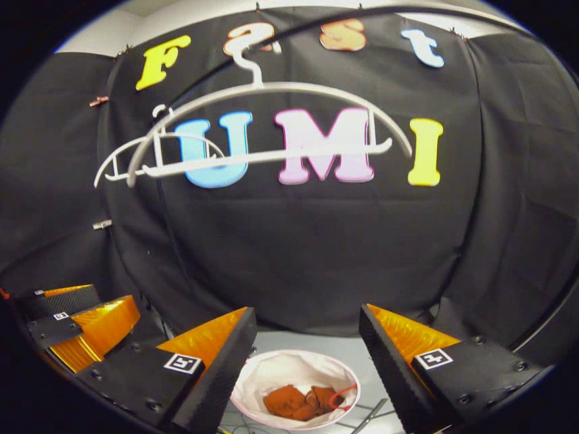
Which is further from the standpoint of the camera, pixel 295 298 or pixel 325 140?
pixel 295 298

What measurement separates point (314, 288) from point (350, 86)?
38.31 inches

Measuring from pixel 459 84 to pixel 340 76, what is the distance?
2.031 ft

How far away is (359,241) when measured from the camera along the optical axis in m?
0.85

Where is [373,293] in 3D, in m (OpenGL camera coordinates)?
(0.403, -0.426, -0.945)

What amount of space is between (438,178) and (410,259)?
43.9 cm

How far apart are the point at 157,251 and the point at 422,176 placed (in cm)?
124.4

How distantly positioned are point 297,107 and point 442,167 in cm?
65.5

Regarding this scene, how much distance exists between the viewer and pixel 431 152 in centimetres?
70.9

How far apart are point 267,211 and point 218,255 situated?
31.3 cm

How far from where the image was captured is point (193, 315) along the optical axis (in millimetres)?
1041

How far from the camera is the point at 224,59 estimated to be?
2.003ft

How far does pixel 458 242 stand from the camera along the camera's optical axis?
2.754 feet

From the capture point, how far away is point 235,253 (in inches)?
34.78

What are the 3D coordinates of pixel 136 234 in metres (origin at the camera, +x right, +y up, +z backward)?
(-0.739, -0.095, -0.849)

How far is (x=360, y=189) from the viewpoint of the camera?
30.60 inches

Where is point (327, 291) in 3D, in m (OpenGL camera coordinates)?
(0.170, -0.390, -0.939)

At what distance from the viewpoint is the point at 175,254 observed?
2.973ft

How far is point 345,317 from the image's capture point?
1013mm

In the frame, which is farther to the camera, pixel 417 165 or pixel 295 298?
pixel 295 298
